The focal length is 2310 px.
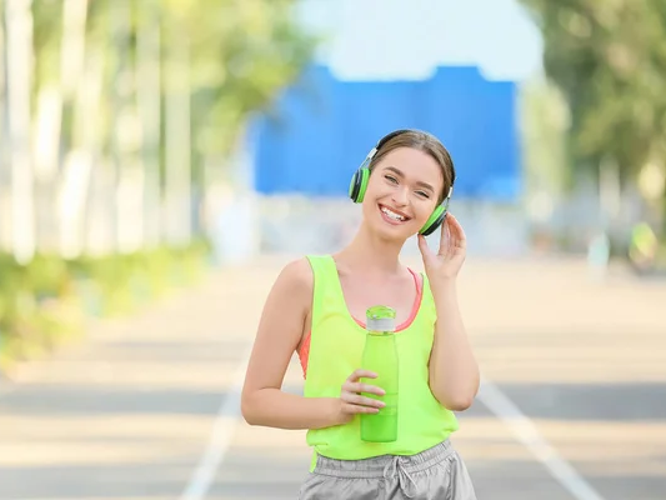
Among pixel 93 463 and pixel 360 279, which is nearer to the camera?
pixel 360 279

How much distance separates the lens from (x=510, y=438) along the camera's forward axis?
18517 mm

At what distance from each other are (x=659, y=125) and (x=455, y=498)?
2347 inches

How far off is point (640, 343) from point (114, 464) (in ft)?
56.5

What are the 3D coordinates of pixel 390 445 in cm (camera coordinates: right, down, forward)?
(13, 45, 525)

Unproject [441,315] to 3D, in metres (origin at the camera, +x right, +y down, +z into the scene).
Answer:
(0.25, 0.15, 5.32)

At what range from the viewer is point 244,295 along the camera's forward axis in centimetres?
5725

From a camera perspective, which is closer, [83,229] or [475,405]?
[475,405]

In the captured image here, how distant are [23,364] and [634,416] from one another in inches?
415

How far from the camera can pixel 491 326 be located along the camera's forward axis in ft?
125

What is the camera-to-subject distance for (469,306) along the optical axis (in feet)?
155

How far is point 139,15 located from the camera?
72870mm

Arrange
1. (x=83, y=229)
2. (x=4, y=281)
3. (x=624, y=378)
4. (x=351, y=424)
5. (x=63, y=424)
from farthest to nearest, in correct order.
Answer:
(x=83, y=229) → (x=4, y=281) → (x=624, y=378) → (x=63, y=424) → (x=351, y=424)

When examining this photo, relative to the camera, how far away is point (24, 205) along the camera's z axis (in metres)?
42.0

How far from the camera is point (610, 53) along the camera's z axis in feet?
240

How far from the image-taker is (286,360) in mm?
5309

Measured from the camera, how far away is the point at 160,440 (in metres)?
18.3

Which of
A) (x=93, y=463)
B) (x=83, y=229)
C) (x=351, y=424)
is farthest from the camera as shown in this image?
(x=83, y=229)

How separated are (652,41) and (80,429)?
44383 millimetres

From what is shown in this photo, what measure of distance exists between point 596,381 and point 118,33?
50.1 meters

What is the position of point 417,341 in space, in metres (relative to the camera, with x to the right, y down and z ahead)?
(0.20, 0.21, 5.30)

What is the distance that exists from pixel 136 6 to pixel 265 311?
67576 millimetres

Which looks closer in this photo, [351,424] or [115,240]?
[351,424]
